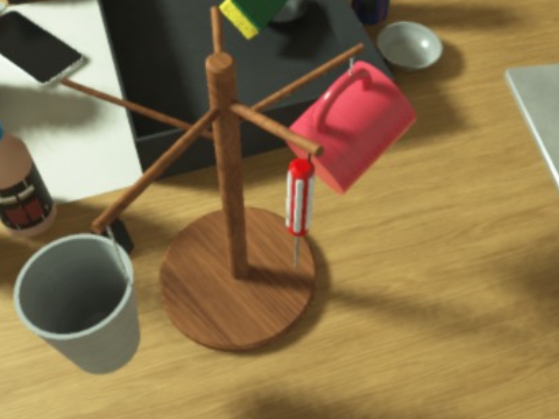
Query: If I'm looking through this camera, how far away is the bowl near [409, 45] (mm)? Use a full sentence.
Result: The camera sees the bowl near [409, 45] at a depth of 864 mm.
Query: So how far away from us is the point at [212, 213] in this picture (mm)? Use a full sentence.
Result: Looking through the camera, the point at [212, 213] is about 705 mm away.
Query: How much is the distance from the bowl near [409, 45] to the point at [143, 33] (mm)? Use a full sentence.
Result: The point at [143, 33] lies at a distance from the bowl near [409, 45] of about 362 mm.
Query: How far is the screwdriver near [300, 199] from where the picture was taken (mm)? Use a full sentence.
Result: The distance from the camera to the screwdriver near [300, 199] is 423 mm.
Query: The point at [143, 33] is how far from the camera (mm)? Use a full sentence.
Result: Measured from the camera, the point at [143, 33] is 870 mm away.
Query: What depth would a depth sensor at the camera report for the point at [112, 392] (mm)? Use a full sentence.
Result: The range from the camera to the point at [112, 392] is 620 mm.
